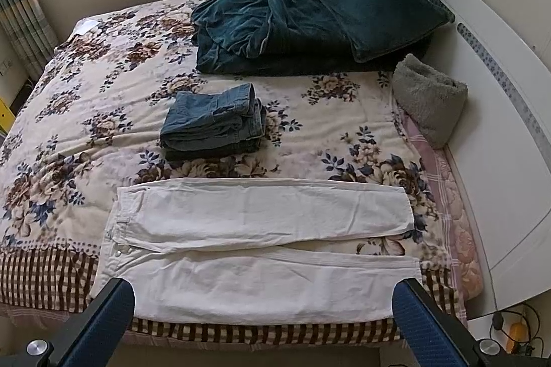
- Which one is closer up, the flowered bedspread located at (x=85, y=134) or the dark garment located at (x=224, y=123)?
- The dark garment
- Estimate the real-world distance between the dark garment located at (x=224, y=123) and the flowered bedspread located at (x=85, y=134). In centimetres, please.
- 57.4 centimetres
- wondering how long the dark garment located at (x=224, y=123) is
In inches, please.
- 12.1 inches
